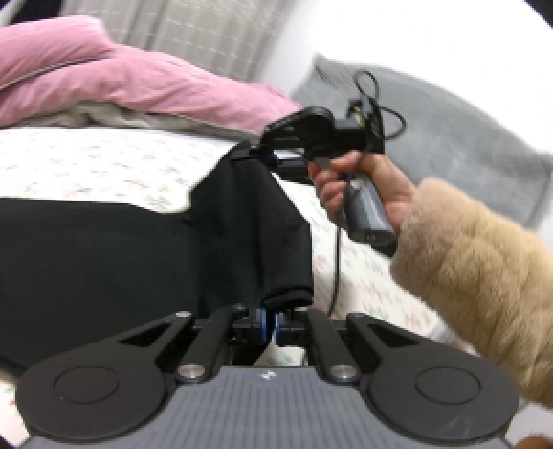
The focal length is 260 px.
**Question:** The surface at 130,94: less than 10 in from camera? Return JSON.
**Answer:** {"result": false}

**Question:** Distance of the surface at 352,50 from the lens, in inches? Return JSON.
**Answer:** {"result_in": 51.9}

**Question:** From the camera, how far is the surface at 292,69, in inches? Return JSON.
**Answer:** {"result_in": 71.0}

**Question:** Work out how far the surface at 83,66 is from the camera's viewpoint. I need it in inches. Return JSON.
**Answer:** {"result_in": 16.8}

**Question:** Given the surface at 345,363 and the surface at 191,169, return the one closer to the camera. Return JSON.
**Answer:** {"result": "surface at 345,363"}

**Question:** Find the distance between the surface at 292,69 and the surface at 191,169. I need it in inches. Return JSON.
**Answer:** {"result_in": 72.2}

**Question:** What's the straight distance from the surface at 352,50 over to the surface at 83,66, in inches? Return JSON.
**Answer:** {"result_in": 62.9}

